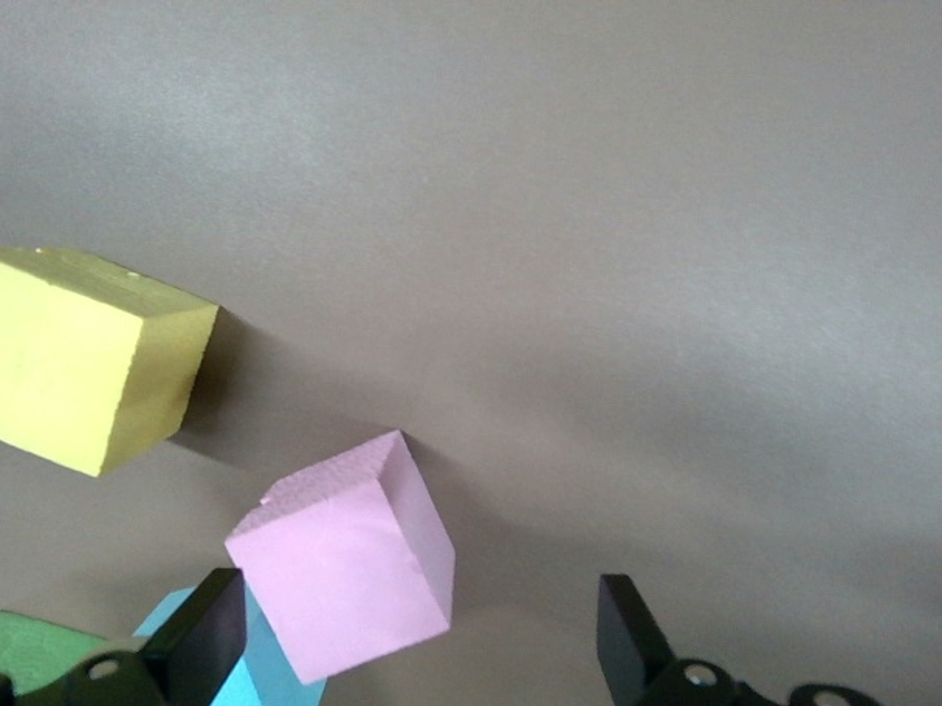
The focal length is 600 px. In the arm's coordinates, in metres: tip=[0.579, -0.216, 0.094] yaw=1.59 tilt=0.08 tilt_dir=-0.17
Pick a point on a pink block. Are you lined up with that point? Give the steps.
Pink block: at (346, 559)
Going straight down, the gripper lands at: (440, 482)
Offset right in the image: about -0.029 m
Offset up in the image: about -0.005 m
Image right, in the arm's axes = (cos(yaw), sin(yaw)) = (cos(1.59), sin(1.59)) = (-0.019, 1.000)
Image up, in the arm's axes = (-sin(yaw), cos(yaw)) = (-1.000, -0.019)
Move = offset right * image right + offset up * image up = -0.029 * (-0.019, 1.000) + (-0.005) * (-1.000, -0.019) = (0.006, -0.029) m
New position = tip + move = (0.579, -0.216) + (0.006, -0.029) = (0.585, -0.245) m
Distance to move = sqrt(0.006^2 + (-0.029)^2) = 0.030 m
Lined up (within 0.02 m)? 0.030 >= 0.02, so no
